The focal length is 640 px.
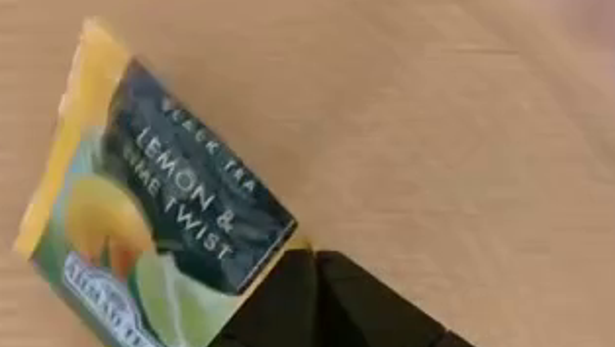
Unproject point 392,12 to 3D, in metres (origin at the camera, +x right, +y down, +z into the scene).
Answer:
(0.020, -0.039, 0.157)

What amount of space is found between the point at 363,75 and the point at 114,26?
0.064 meters

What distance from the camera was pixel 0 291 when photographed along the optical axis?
0.162 metres

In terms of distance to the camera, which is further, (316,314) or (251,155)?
(251,155)

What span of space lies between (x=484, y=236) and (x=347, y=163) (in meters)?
0.037

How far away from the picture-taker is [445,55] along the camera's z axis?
0.156 metres

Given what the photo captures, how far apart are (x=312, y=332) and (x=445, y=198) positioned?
0.287ft

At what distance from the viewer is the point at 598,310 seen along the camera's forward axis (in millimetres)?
155

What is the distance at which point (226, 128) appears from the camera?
6.26 inches

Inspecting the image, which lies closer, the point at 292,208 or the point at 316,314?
the point at 316,314

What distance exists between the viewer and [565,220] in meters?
0.155

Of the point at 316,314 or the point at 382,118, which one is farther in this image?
the point at 382,118

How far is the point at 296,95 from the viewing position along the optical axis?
15.8 cm

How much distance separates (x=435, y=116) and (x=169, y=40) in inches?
2.71

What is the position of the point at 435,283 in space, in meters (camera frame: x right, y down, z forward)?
(0.031, 0.027, 0.157)

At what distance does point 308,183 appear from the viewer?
0.158 m

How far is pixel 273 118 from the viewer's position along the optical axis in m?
0.158
